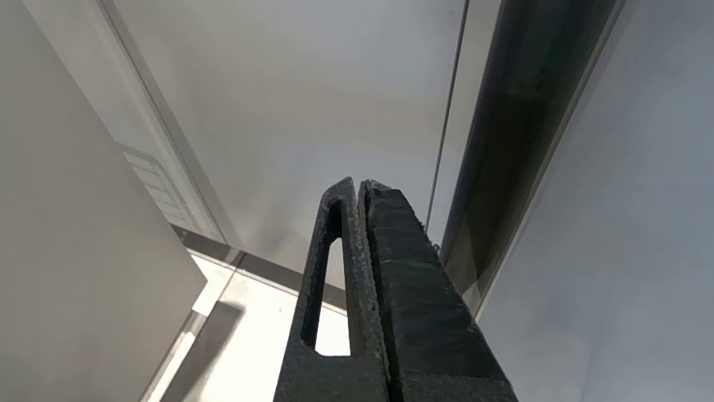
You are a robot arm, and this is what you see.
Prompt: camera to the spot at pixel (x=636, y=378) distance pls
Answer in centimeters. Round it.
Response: Approximately 43 centimeters

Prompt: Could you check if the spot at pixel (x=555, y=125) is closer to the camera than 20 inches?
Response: Yes

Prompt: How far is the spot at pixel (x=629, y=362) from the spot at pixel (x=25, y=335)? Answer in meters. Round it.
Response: Approximately 0.54 meters

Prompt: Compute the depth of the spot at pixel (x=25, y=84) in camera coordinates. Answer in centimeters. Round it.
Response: Approximately 38 centimeters

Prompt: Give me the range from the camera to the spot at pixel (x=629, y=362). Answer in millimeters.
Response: Approximately 410 millimeters

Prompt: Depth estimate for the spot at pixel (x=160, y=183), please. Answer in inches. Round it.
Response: Approximately 28 inches

